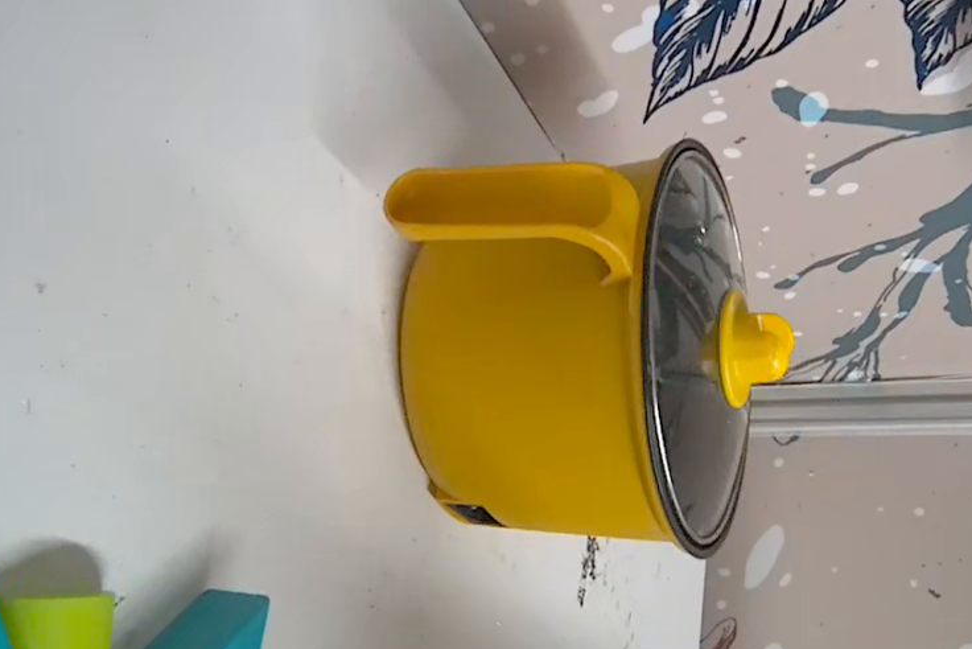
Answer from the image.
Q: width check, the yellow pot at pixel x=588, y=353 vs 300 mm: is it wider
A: no
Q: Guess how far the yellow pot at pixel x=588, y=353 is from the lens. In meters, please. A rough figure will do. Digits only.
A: 0.34
